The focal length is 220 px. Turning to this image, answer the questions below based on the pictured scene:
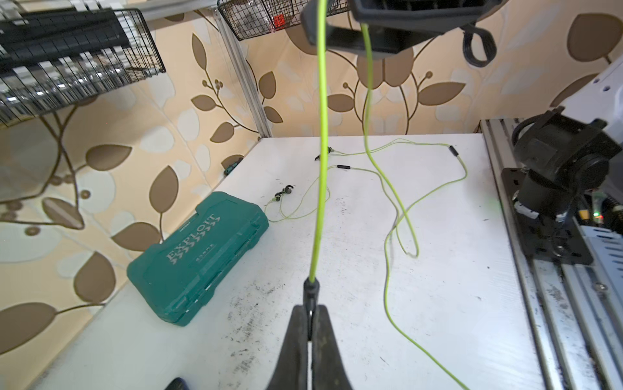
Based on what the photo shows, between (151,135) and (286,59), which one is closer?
(151,135)

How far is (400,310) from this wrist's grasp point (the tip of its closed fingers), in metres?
0.27

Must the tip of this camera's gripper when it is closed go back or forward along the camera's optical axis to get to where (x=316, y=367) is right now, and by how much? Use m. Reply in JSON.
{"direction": "back", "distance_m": 0.031}

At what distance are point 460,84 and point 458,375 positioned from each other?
60.1 cm

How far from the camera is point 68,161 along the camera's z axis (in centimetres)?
41.2

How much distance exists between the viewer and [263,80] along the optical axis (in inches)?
30.81

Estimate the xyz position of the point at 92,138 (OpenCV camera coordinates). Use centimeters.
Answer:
(-44.1, -10.6, 43.9)

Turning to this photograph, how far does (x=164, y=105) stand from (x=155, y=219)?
0.905 feet

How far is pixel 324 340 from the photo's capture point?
7.3 centimetres

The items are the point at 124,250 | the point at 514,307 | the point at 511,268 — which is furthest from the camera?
the point at 124,250

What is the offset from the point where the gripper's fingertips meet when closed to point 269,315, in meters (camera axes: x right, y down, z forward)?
(-0.067, 0.132, 0.259)

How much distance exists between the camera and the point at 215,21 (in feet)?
2.20

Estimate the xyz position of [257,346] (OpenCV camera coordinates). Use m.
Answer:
(-0.080, 0.212, 0.325)

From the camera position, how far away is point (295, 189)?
1.872 feet

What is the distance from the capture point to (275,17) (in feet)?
1.71

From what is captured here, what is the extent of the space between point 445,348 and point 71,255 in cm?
65.7

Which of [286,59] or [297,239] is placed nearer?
[297,239]

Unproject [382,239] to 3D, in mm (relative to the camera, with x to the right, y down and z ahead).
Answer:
(133, 77, 404)

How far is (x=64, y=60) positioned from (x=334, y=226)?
1.529 feet

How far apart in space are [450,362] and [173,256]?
47.1 cm

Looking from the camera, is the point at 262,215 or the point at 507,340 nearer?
the point at 507,340

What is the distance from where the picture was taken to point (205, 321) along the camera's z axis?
373 millimetres

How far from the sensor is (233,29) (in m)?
0.53

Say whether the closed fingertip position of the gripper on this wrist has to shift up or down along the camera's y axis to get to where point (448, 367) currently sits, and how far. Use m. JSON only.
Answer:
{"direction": "down", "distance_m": 0.141}

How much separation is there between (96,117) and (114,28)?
0.20 m

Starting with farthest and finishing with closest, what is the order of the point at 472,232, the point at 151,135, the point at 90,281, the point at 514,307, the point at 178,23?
the point at 178,23 → the point at 151,135 → the point at 90,281 → the point at 472,232 → the point at 514,307

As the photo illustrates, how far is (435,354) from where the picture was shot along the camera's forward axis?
270 millimetres
